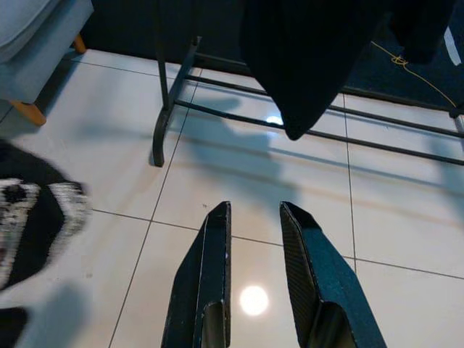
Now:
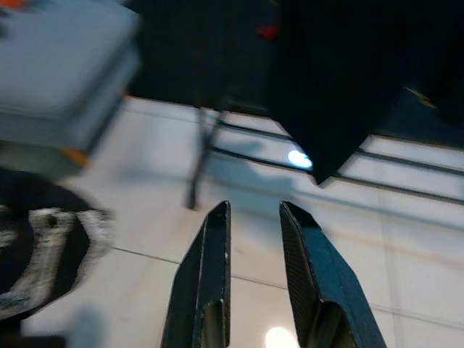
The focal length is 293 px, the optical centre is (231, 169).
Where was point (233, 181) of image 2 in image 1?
[201, 137]
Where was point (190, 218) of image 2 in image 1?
[155, 175]
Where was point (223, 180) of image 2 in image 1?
[191, 137]
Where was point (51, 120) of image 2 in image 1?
out of view
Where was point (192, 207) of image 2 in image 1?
[159, 165]
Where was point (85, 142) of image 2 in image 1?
[34, 94]
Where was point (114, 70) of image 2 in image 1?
[62, 11]
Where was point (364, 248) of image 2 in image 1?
[331, 201]
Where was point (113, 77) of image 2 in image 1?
[62, 19]
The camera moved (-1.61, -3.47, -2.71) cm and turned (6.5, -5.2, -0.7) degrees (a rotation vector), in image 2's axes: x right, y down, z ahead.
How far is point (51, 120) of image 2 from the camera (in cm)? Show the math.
Match in image 1: out of view, so can't triangulate
Depth by eye ~ 76.8 cm
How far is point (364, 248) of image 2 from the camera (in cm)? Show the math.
Match in image 1: (331, 201)
Lens distortion: small
Without the rotation = (331, 201) rotated by (-6.5, 5.2, 0.7) degrees = (363, 239)
Shift in y = 239 - 248 = -9 px, too small to triangulate
Depth by eye ~ 83.6 cm
